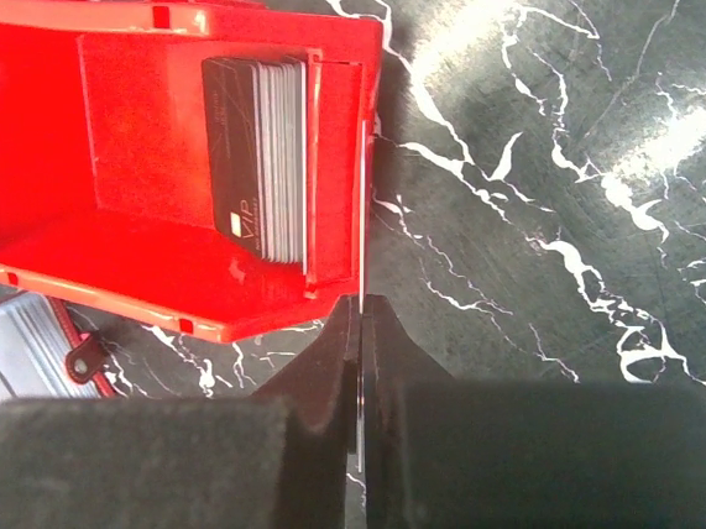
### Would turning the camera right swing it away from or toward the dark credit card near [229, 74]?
away from

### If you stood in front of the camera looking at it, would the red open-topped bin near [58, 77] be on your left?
no

